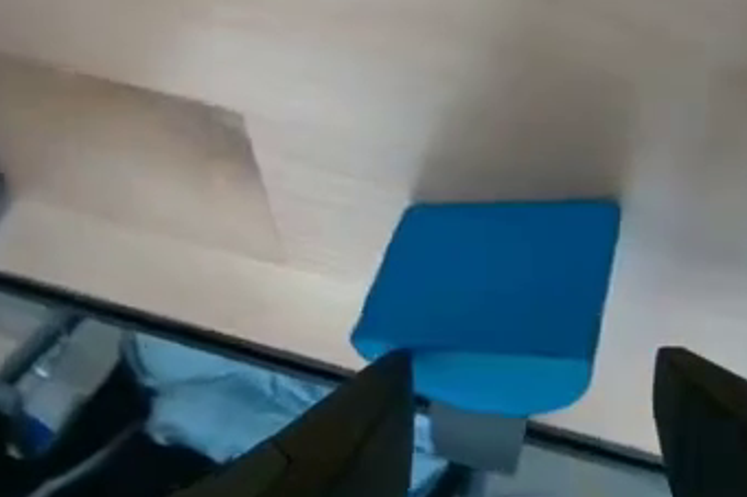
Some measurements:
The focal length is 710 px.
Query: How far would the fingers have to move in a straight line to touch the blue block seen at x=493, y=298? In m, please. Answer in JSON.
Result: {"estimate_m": 0.014}
